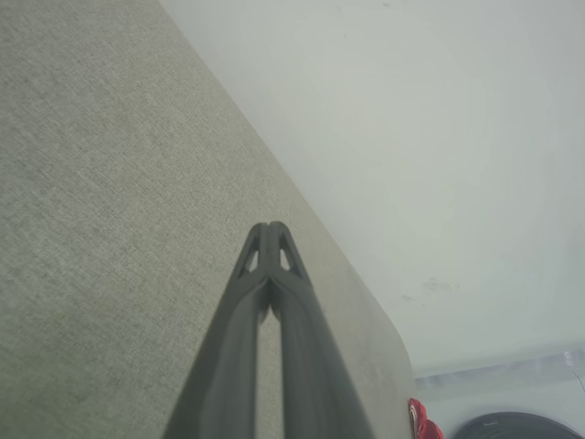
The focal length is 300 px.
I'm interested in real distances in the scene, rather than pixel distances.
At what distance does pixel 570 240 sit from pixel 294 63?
0.813 metres

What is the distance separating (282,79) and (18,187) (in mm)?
518

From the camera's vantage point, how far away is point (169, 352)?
0.177 meters

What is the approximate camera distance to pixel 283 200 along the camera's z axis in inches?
15.45

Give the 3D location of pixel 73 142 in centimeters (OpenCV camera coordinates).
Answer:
(-13.1, -4.6, 17.1)

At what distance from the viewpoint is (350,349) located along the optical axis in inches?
14.93

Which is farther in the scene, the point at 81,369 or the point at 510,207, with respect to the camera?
the point at 510,207

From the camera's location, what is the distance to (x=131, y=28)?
267 mm

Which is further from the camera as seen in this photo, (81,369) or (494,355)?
(494,355)

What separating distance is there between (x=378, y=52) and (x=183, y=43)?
1.166 feet

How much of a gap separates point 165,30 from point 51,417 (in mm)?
366

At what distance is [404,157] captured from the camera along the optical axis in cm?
65.3

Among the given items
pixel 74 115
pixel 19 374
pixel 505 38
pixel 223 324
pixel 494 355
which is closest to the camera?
pixel 223 324

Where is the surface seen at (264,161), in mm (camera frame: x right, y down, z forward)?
(-37, -79, 399)

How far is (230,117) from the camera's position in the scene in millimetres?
369

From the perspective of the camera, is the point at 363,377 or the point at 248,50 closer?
the point at 363,377

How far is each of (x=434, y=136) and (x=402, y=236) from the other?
0.269 metres

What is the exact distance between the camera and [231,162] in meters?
0.319

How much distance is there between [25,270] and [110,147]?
0.308ft

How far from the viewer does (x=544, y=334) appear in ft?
3.164

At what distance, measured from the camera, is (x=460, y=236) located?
0.772 meters

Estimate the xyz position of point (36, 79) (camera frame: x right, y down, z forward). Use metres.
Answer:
(-0.152, -0.083, 0.165)

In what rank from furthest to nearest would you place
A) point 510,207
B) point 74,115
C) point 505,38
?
point 510,207 → point 505,38 → point 74,115
